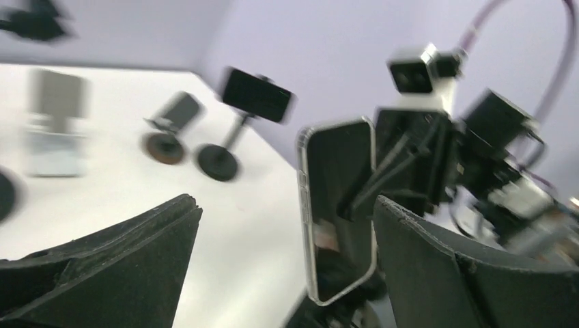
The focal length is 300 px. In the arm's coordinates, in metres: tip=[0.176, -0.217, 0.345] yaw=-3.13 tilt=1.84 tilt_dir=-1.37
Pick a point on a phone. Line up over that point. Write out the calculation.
Phone: pixel (336, 147)
Spot straight below the gripper: below the image
Error right in the image ≈ 0.037 m
Error up in the image ≈ 0.078 m
Image right, in the arm's axes = (cos(yaw), sin(yaw)) = (cos(-3.13), sin(-3.13)) = (-1.000, -0.012)
Image up, in the arm's axes = (-sin(yaw), cos(yaw)) = (0.012, -1.000)
Move = error right * image right + error up * image up = 0.037 * (-1.000, -0.012) + 0.078 * (0.012, -1.000) = (-0.036, -0.078) m
New position = tip + move = (0.176, -0.217) + (-0.036, -0.078) = (0.140, -0.295) m
Length of the move = sqrt((-0.036)^2 + (-0.078)^2) = 0.086 m
Lined up to begin with (within 0.02 m)? 0.086 >= 0.02, so no
